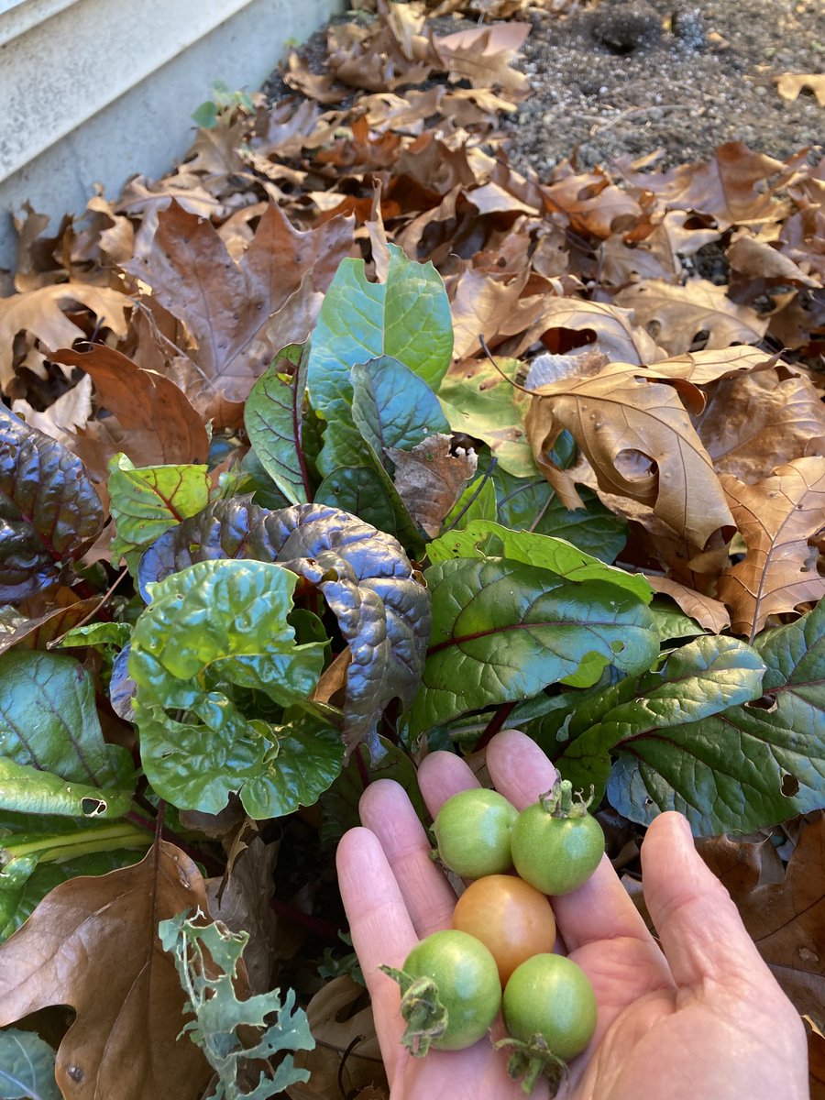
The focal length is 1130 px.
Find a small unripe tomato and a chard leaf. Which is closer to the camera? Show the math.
Small unripe tomato: at (447, 992), depth ≈ 26.2 cm
Chard leaf: at (339, 578), depth ≈ 29.0 cm
Compare the depths: 26.2 < 29.0
Closer to the camera: small unripe tomato
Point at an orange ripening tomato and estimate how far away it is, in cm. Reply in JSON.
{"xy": [506, 919], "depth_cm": 28.4}
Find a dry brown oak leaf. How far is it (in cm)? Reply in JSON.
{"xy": [243, 288], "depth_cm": 48.8}
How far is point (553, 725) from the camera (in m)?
0.354
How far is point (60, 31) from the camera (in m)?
0.562
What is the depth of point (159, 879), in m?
0.311
